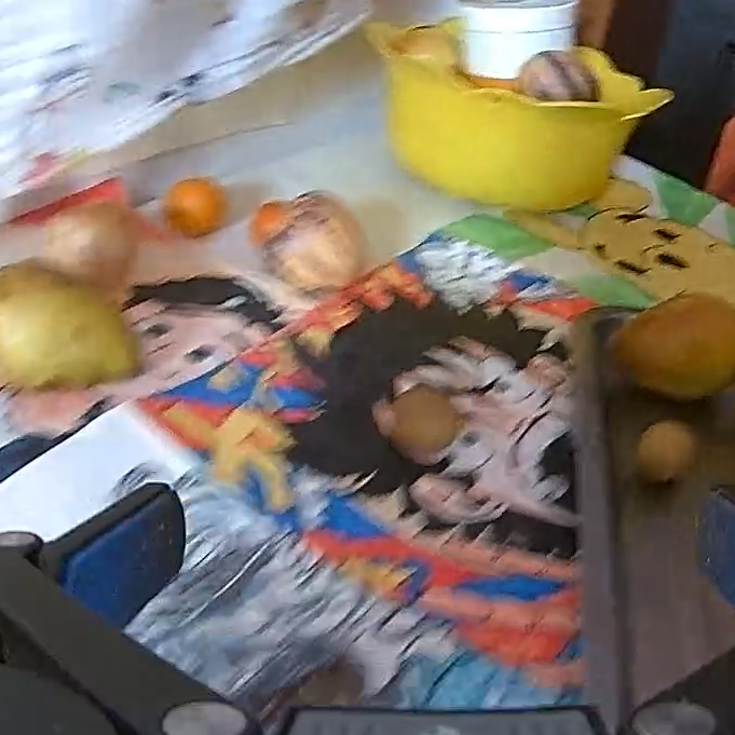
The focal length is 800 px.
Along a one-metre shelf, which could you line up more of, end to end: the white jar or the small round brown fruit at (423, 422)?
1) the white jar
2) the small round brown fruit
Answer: 2
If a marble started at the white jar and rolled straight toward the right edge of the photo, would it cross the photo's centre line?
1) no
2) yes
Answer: 1
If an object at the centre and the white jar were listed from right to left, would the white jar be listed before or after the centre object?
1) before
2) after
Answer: 1
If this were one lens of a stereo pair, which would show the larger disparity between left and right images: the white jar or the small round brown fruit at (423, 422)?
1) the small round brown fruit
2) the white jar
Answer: 1
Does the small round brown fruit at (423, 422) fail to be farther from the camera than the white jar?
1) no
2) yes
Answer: 2
